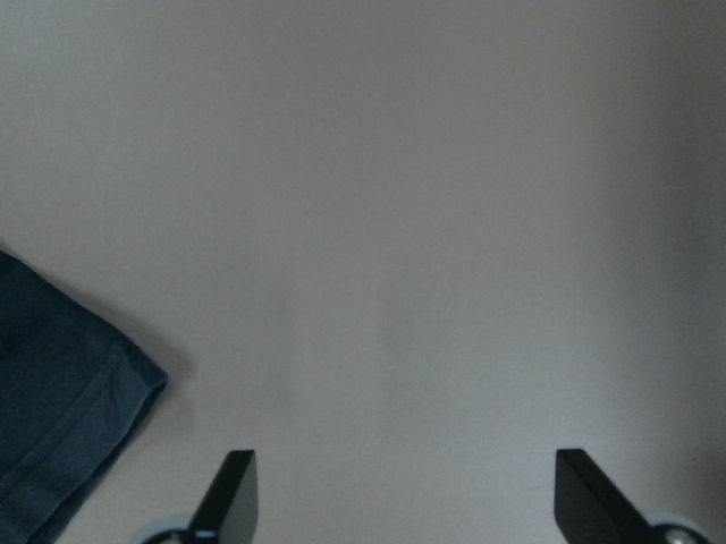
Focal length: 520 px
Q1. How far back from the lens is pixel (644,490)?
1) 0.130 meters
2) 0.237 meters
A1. 2) 0.237 meters

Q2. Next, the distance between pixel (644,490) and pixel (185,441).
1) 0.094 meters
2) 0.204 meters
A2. 2) 0.204 meters

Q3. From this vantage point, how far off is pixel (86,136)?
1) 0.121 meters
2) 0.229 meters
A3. 2) 0.229 meters

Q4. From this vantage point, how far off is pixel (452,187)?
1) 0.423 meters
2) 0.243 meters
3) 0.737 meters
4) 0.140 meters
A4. 2) 0.243 meters

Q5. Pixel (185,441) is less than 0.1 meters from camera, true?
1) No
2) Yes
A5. 1) No

